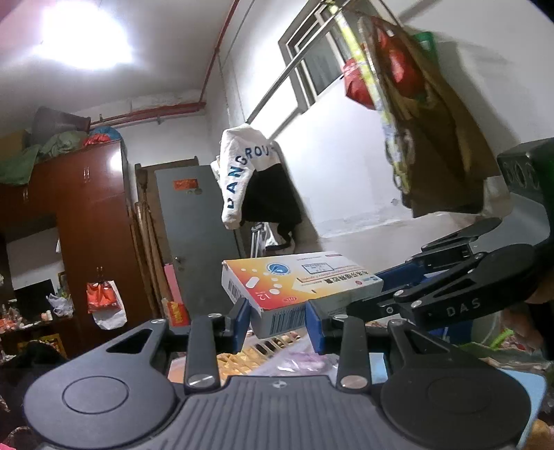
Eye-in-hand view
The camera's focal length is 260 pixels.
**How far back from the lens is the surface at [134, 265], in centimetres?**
Approximately 214.1 cm.

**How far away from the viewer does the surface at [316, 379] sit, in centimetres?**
Approximately 6.2 cm.

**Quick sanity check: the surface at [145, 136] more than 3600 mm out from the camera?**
No.

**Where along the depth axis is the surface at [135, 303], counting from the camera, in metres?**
Approximately 2.114 m.

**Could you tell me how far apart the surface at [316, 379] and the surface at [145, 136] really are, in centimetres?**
Approximately 342.6 cm.

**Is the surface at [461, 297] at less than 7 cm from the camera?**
No.

